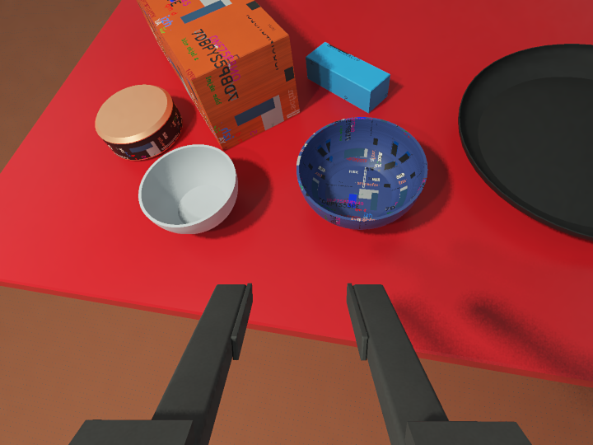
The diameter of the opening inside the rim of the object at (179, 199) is 8.1 cm.
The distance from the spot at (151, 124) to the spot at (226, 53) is 11.1 cm.
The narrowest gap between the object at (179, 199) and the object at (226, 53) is 2.8 cm.
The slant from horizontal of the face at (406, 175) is 55 degrees.
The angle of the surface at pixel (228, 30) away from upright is 90 degrees.
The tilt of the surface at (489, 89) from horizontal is 28 degrees.
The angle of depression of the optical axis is 61 degrees.
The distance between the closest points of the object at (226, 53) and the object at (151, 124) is 2.0 cm.
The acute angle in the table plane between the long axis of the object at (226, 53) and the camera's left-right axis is 60 degrees.
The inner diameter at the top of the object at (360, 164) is 10.1 cm.
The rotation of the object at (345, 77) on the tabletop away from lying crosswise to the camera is 45 degrees.
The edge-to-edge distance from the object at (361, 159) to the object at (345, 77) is 5.4 cm.
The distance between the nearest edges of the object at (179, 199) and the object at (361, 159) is 5.2 cm.
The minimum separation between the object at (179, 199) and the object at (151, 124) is 4.9 cm.
